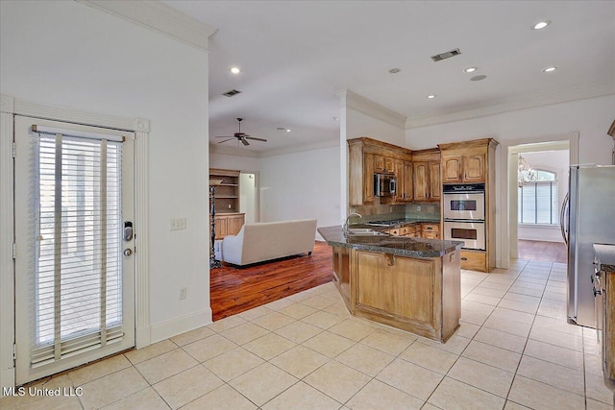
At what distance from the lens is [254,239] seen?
5.75 metres

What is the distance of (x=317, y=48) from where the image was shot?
365 cm

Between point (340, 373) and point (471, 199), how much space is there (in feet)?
14.5

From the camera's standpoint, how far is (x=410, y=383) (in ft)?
7.37

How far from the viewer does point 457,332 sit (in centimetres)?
307

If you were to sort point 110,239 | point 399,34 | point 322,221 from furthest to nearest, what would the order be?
point 322,221 → point 399,34 → point 110,239

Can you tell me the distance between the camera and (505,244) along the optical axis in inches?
225

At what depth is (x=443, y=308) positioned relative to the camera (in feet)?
9.29

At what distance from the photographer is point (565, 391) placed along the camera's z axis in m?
2.15

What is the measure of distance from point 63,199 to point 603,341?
14.0 ft

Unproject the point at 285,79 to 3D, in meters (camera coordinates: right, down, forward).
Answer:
(-0.32, -1.87, 4.56)

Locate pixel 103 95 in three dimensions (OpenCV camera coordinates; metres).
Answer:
(-1.73, -0.93, 2.59)

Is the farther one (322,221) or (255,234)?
(322,221)

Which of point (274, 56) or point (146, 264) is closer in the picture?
point (146, 264)

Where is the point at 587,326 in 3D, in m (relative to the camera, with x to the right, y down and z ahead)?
(2.90, 1.26, 3.17)

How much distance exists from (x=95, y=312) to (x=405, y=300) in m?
2.78

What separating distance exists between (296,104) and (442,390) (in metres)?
4.96

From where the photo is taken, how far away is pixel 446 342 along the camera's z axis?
2855 millimetres

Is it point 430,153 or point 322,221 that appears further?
point 322,221

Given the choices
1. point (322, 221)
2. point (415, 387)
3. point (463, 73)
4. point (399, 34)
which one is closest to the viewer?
point (415, 387)

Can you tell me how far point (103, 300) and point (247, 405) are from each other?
5.02ft

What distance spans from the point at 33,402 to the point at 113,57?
105 inches

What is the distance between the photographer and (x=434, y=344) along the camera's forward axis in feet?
9.26
